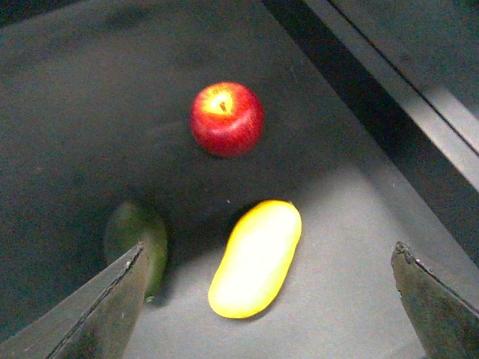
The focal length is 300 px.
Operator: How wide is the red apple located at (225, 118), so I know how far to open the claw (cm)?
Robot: 7.9 cm
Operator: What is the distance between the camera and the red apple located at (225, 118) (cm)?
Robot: 30.4 cm
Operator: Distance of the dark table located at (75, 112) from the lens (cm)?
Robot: 39.4 cm
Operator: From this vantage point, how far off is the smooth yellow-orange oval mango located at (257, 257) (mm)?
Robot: 261 mm
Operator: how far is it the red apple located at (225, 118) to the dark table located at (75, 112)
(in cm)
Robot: 22.5 cm
